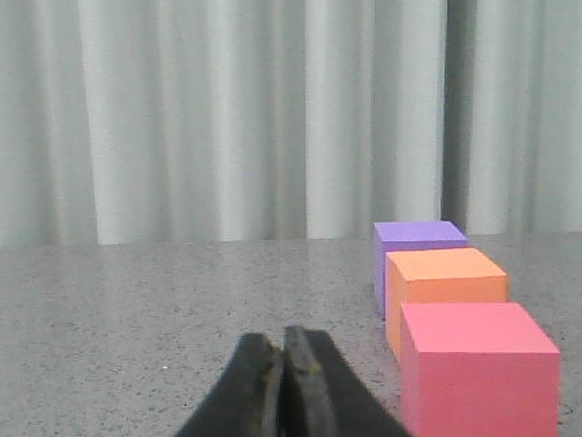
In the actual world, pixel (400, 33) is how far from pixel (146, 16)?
27.1 centimetres
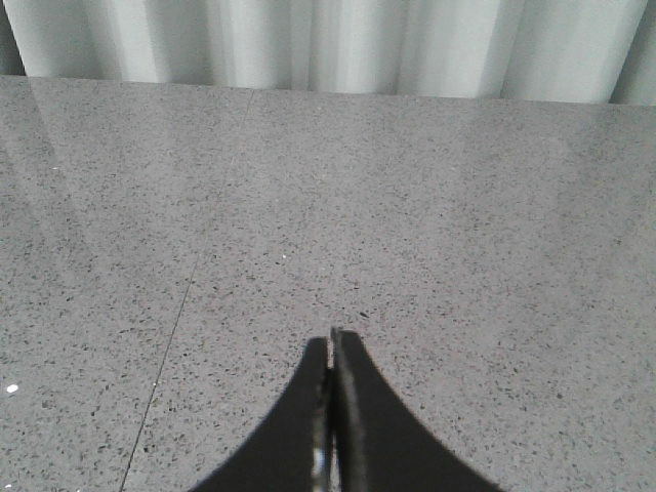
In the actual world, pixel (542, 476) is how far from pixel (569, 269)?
17.6 centimetres
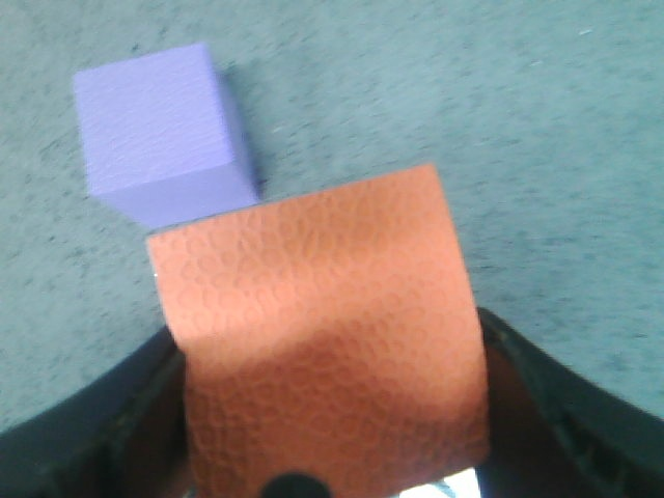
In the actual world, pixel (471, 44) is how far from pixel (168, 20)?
17.6 centimetres
